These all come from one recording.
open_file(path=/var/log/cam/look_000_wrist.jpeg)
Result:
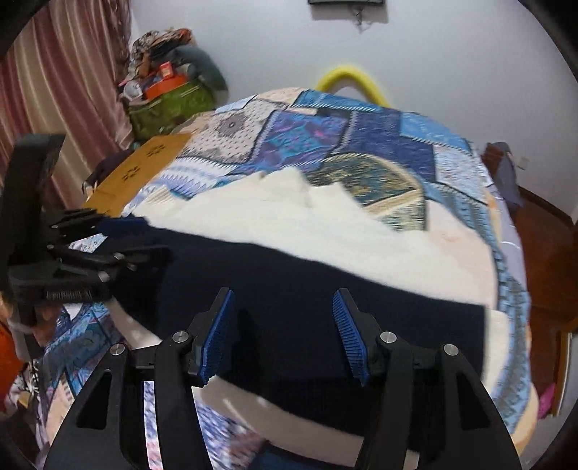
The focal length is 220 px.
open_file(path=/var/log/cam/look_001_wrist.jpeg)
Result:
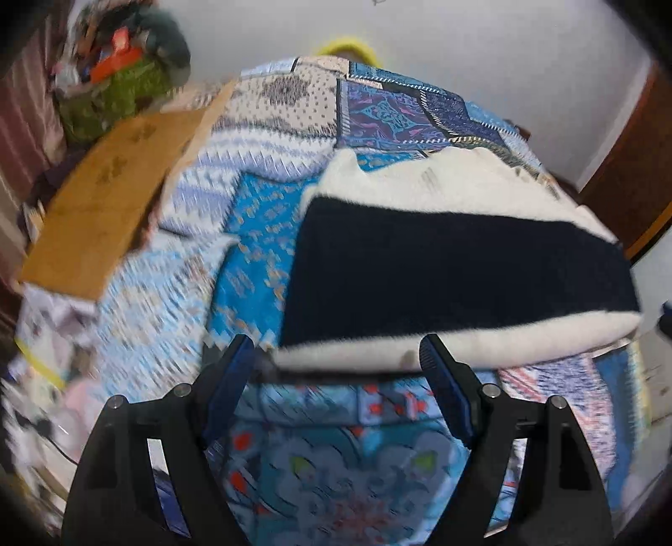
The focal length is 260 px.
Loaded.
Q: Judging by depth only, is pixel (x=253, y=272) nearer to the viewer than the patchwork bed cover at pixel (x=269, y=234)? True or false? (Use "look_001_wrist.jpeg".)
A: True
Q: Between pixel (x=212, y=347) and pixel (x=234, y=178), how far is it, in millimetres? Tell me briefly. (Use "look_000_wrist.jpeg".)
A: Pixel (x=234, y=178) and pixel (x=212, y=347) sit about 360 millimetres from each other.
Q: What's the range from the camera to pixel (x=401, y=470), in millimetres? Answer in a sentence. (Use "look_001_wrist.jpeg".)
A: The estimated depth of pixel (x=401, y=470) from the camera is 111 millimetres.
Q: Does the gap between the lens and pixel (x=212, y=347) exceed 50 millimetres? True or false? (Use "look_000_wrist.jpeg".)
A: True
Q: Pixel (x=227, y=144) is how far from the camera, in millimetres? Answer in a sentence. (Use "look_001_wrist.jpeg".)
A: The distance between the camera and pixel (x=227, y=144) comes out to 344 millimetres.
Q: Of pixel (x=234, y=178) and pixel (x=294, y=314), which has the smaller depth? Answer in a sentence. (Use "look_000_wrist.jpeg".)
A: Out of pixel (x=234, y=178) and pixel (x=294, y=314), closest to the camera is pixel (x=294, y=314).
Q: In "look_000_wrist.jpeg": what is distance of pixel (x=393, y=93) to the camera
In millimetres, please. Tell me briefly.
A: The range from the camera to pixel (x=393, y=93) is 954 millimetres.
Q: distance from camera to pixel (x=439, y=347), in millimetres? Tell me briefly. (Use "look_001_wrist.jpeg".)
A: The distance from the camera to pixel (x=439, y=347) is 96 millimetres.
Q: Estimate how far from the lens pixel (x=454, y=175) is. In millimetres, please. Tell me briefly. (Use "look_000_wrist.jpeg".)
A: Pixel (x=454, y=175) appears at a camera distance of 334 millimetres.
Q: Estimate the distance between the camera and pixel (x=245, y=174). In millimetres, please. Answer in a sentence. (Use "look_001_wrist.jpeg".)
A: Seen from the camera, pixel (x=245, y=174) lies at a depth of 327 millimetres.
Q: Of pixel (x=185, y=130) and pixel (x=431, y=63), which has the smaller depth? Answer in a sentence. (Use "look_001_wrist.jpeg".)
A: Between pixel (x=431, y=63) and pixel (x=185, y=130), the nearer to the camera turns out to be pixel (x=185, y=130).
